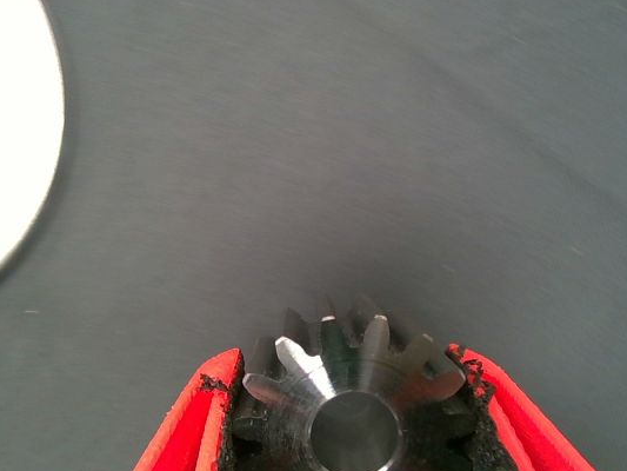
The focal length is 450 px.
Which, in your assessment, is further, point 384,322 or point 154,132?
point 154,132

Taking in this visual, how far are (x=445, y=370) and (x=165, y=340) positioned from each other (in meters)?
0.097

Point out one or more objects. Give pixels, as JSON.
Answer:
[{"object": "small gear", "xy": [351, 423]}]

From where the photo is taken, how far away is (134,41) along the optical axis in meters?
0.139

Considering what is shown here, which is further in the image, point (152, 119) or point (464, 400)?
point (152, 119)

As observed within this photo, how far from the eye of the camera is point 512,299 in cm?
14.9

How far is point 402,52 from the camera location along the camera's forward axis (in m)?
0.144

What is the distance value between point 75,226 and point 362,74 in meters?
0.102

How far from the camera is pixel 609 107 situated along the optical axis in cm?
14.8

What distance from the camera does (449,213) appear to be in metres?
0.147

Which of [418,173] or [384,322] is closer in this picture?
[384,322]

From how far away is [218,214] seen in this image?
143mm

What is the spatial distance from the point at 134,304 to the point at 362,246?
0.075 meters

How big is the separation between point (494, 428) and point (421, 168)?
9.1 cm

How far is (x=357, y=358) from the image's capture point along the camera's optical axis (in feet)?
0.252

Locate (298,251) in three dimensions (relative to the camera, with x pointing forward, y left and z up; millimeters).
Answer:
(145, 5, -5)

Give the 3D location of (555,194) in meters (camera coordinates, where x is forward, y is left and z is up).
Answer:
(0.149, -0.080, 0.013)

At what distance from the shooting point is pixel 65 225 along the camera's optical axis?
0.140m
